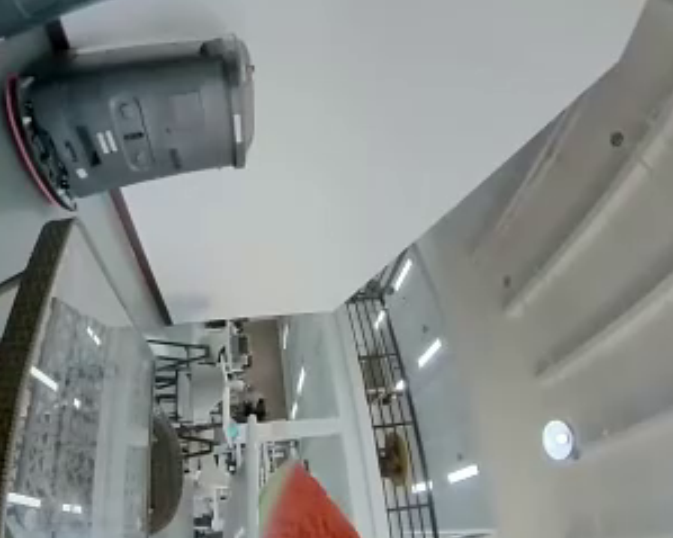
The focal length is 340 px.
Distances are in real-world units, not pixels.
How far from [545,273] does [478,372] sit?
6.781ft

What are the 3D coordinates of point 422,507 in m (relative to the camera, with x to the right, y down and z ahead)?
(1.558, 3.569, 4.525)

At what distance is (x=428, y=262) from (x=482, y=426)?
11.445ft

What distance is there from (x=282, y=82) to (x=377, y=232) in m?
1.55

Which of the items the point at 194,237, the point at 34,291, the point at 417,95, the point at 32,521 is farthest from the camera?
the point at 194,237

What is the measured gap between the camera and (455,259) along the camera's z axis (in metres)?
7.53

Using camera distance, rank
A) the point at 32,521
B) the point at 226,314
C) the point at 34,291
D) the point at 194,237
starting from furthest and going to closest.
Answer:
the point at 226,314
the point at 194,237
the point at 34,291
the point at 32,521

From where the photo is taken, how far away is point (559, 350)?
5.63m

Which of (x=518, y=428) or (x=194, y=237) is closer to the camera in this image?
(x=194, y=237)

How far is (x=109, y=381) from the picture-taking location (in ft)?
2.00

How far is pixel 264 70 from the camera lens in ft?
6.16

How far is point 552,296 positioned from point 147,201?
20.486 ft

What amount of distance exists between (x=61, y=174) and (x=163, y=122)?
0.55 metres

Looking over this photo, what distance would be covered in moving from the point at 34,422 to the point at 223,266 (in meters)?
2.77

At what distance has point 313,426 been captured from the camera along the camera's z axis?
4.65 m

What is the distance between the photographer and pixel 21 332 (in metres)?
0.35

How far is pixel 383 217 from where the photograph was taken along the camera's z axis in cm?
301.5

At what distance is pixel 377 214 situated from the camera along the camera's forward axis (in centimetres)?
298.3

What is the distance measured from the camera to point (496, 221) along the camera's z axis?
6684 millimetres

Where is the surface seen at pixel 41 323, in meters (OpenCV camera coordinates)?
(-0.425, 0.050, 0.378)

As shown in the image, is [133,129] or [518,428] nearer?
[133,129]

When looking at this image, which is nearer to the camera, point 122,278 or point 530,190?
point 122,278

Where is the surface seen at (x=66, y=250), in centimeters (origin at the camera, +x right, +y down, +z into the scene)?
(-45.3, -6.3, 48.5)
